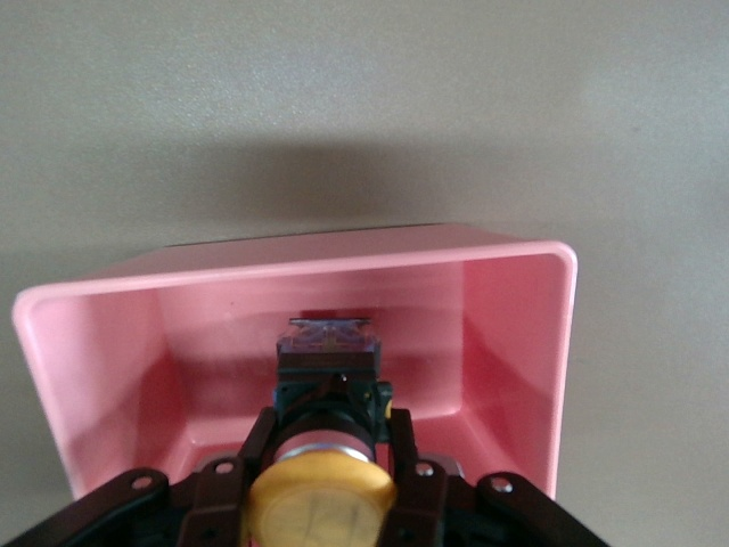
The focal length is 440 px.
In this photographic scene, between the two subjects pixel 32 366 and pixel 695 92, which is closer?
pixel 32 366

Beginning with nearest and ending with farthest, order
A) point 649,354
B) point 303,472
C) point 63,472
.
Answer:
point 303,472 < point 63,472 < point 649,354

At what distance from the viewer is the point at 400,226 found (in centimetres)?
18.6

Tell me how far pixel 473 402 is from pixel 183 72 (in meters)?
0.18

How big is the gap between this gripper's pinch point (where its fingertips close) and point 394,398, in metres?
0.05

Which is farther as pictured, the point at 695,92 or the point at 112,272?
the point at 695,92

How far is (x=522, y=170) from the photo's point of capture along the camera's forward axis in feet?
0.61

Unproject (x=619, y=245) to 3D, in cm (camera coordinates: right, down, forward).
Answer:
(11.6, -1.4, 20.2)

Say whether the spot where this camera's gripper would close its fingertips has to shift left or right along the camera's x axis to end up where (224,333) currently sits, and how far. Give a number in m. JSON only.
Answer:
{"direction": "left", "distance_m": 0.050}

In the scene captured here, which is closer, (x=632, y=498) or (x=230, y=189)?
(x=230, y=189)

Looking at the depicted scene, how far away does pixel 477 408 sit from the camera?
0.20m

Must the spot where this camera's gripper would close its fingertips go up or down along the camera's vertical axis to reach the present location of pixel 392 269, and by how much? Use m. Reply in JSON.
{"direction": "up", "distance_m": 0.062}

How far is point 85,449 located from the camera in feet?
0.40

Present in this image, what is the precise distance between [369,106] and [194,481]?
0.460 feet

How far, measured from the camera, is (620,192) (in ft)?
0.64

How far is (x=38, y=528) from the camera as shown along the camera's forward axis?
0.10 metres

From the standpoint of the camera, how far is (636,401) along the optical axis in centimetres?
23.0

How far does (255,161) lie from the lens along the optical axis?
0.17m

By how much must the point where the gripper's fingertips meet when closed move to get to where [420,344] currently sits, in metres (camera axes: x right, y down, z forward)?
(0.036, -0.028, 0.041)

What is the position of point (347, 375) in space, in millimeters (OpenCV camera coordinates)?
(-7, 34, 148)

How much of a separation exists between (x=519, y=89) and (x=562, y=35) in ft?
0.08

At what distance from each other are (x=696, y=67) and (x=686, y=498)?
23.4 centimetres

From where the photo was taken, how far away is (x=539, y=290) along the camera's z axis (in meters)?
0.14

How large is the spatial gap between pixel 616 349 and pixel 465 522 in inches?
6.06

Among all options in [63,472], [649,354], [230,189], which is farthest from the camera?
[649,354]

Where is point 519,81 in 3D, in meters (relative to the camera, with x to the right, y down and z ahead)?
(0.061, -0.078, 0.175)

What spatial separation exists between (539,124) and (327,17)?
9.4 centimetres
